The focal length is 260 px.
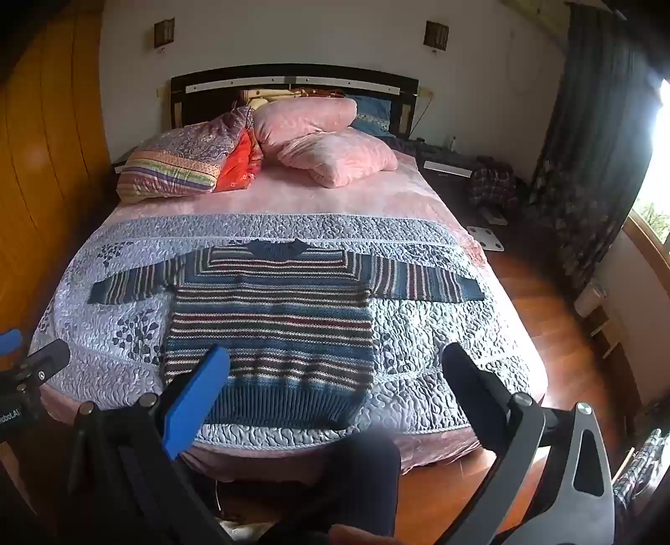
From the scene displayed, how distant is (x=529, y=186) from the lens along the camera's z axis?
78.73 inches

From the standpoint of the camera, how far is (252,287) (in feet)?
2.18

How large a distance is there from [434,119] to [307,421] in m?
2.21

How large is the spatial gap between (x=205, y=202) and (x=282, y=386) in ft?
2.71

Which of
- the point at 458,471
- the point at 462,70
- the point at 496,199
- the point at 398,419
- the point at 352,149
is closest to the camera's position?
the point at 398,419

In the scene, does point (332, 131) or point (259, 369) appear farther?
point (332, 131)

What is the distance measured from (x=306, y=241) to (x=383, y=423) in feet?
1.93

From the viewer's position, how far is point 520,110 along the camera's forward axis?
155.3 cm

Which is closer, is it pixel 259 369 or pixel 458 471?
pixel 259 369

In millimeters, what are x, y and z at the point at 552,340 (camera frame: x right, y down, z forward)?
(1406, 432, 1198)

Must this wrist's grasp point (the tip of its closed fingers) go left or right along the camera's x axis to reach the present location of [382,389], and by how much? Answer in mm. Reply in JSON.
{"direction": "right", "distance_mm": 96}

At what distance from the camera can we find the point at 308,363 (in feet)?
1.75

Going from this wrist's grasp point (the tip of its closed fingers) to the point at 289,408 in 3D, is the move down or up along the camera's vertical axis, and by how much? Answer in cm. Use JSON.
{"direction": "down", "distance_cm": 22.6}

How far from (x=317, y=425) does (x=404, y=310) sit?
0.38m

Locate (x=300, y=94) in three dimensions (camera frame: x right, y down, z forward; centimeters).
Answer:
(-19.6, -97.0, 113.7)

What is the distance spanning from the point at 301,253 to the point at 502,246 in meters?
1.77

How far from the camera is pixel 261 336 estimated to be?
565mm

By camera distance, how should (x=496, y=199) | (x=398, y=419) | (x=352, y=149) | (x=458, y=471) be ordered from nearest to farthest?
(x=398, y=419) → (x=458, y=471) → (x=352, y=149) → (x=496, y=199)

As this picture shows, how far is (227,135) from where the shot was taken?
937 millimetres

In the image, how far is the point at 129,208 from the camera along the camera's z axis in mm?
889

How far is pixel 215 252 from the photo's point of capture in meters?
0.74

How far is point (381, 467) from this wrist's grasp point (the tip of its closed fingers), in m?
0.38

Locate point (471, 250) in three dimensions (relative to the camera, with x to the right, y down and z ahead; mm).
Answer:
(545, -96, 937)

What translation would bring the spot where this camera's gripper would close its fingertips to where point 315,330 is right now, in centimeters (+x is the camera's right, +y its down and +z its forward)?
(-5.1, 9.4, 46.5)

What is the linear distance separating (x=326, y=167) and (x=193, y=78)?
147.8 centimetres

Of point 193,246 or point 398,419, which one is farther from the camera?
point 193,246

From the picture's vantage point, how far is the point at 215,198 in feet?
3.21
